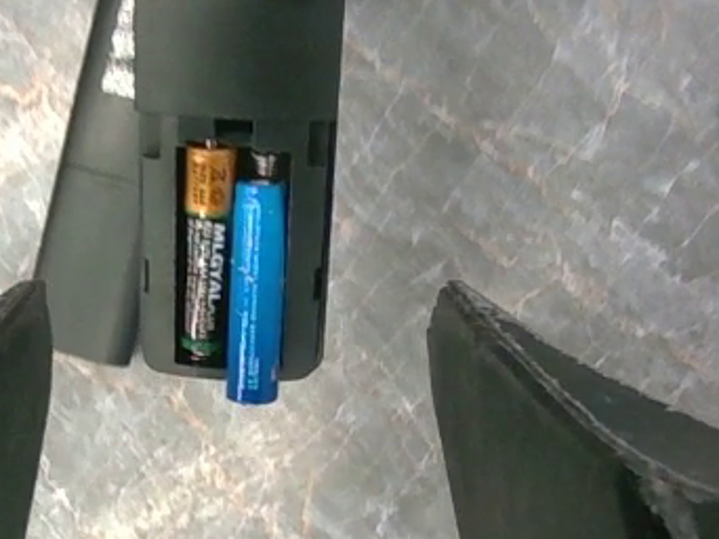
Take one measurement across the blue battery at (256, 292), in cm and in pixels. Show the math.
Physical size ≈ 4.4 cm
Edges: (252, 405), (261, 178)
Size in pixels = √((261 - 252)² + (405 - 178)²) = 227 px
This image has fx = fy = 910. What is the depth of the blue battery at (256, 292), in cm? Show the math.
Distance from the camera = focal length × physical size / size in pixels = 910 × 4.4 / 227 = 17.6 cm
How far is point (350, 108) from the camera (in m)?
0.300
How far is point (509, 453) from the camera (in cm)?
10.3
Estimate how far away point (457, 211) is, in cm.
29.6
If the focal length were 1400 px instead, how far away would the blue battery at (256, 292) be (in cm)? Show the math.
Distance from the camera = focal length × physical size / size in pixels = 1400 × 4.4 / 227 = 27.1 cm
